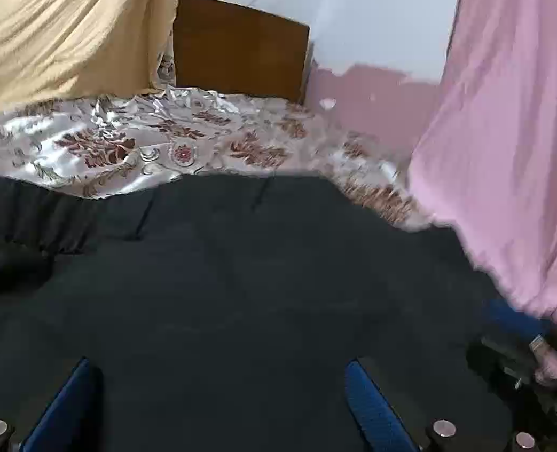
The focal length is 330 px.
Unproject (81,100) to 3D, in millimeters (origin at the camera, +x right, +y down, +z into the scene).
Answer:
(-560, -399, 804)

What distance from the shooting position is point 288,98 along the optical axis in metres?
1.68

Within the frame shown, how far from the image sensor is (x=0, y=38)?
616 mm

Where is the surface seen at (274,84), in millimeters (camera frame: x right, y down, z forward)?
(1, -740, 1604)

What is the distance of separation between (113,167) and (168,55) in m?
1.07

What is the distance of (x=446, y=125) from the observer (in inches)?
32.36

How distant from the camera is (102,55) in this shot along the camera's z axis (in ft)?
2.94

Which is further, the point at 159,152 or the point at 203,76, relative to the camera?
the point at 203,76

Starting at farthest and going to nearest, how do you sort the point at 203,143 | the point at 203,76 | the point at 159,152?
the point at 203,76, the point at 203,143, the point at 159,152

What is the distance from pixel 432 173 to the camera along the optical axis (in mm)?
827

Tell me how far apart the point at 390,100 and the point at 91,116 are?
1.10 meters

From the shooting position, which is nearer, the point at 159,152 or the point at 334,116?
the point at 159,152

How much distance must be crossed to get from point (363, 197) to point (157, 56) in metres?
1.11

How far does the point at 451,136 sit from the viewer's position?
80.9 centimetres

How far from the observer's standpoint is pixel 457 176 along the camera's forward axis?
2.557 feet

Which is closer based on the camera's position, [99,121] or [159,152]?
[159,152]

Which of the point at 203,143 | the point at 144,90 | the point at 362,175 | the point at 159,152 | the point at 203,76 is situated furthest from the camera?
the point at 203,76

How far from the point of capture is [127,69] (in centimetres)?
112.3

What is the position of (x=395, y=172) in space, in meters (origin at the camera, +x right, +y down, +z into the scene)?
(0.329, -0.153, 0.873)

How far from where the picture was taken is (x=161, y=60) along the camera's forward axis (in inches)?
49.46

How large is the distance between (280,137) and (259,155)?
191 millimetres

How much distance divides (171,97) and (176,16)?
0.45m

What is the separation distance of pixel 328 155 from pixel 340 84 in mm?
745
